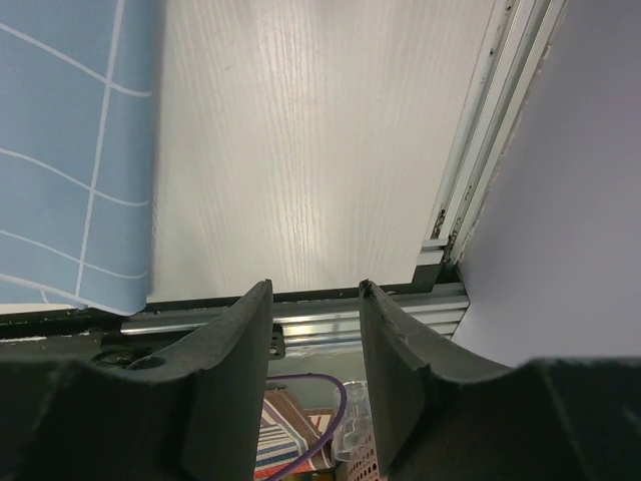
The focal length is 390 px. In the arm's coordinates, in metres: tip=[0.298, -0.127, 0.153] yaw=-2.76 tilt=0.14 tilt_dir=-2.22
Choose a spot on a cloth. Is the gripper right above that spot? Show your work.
Cloth: pixel (78, 57)
Spot straight below the gripper: (290, 105)
Error right in the image ≈ -0.114 m
Error up in the image ≈ 0.035 m
Image right, in the arm's axes = (cos(yaw), sin(yaw)) = (cos(-2.76), sin(-2.76)) = (-0.928, -0.372)
Image up, in the arm's axes = (-sin(yaw), cos(yaw)) = (0.372, -0.928)
Move = error right × image right + error up × image up = -0.114 × (-0.928, -0.372) + 0.035 × (0.372, -0.928) = (0.119, 0.010) m
Goal = tip + move = (0.298, -0.127) + (0.119, 0.010) = (0.417, -0.117) m
Length of the move = √(0.119² + 0.010²) = 0.119 m
Lined up (within 0.02 m)? 0.119 ≥ 0.02, so no
